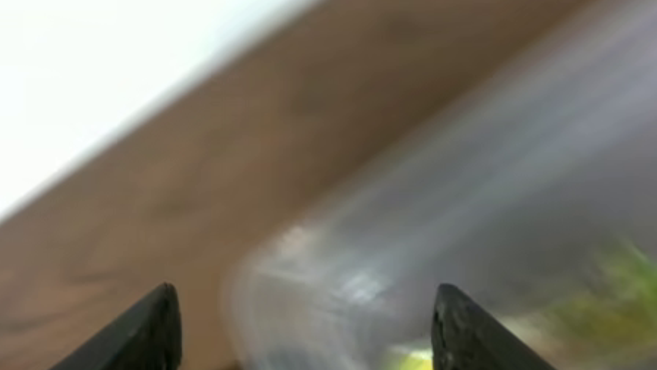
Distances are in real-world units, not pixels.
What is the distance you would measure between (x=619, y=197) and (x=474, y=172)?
77 mm

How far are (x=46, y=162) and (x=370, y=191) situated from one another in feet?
1.020

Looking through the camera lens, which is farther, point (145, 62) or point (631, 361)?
point (145, 62)

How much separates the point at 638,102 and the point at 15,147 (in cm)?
46.8

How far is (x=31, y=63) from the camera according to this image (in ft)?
1.127

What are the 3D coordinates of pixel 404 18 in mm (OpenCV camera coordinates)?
(59, -130, 366)

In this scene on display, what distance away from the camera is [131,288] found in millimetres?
371

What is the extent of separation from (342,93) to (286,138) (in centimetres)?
5.5

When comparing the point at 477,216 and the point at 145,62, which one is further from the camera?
the point at 145,62

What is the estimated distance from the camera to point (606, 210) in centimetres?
26.3

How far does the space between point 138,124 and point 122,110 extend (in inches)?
0.81

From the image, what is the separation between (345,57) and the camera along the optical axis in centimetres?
37.3

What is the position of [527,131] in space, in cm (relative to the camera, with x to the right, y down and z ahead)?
(12.1, -3.3, 29.7)

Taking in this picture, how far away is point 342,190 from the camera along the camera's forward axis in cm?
33.4

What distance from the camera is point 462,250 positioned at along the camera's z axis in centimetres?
28.6

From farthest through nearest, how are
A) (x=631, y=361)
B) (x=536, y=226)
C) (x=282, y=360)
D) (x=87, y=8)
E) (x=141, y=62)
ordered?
1. (x=141, y=62)
2. (x=87, y=8)
3. (x=282, y=360)
4. (x=536, y=226)
5. (x=631, y=361)

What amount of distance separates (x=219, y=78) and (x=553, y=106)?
0.882ft

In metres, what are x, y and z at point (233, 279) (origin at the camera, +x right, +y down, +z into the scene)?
(-0.068, 0.067, 0.341)

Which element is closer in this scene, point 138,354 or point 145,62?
point 138,354

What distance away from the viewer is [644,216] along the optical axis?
0.254m

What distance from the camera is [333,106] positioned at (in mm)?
361

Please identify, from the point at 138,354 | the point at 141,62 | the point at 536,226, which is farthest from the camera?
the point at 141,62

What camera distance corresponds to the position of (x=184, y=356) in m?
0.333
